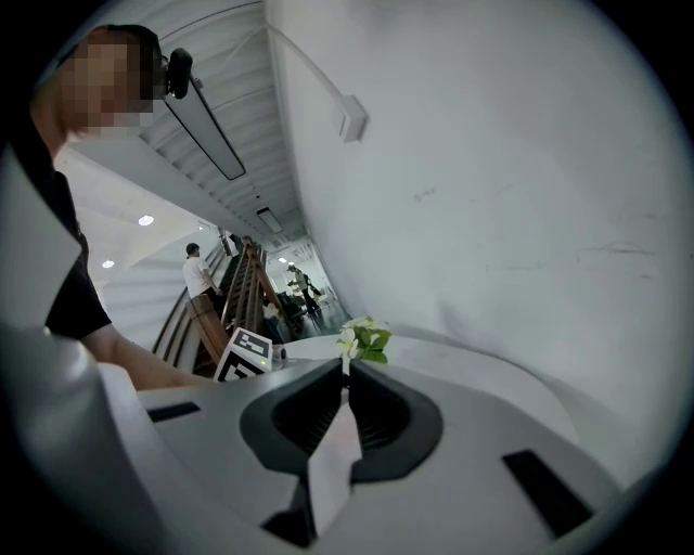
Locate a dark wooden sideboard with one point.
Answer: Not found
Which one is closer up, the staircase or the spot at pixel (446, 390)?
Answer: The spot at pixel (446, 390)
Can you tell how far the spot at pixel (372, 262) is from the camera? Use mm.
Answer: 701 mm
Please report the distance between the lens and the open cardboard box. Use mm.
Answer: Not in frame
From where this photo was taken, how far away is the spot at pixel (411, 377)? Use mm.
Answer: 79 mm
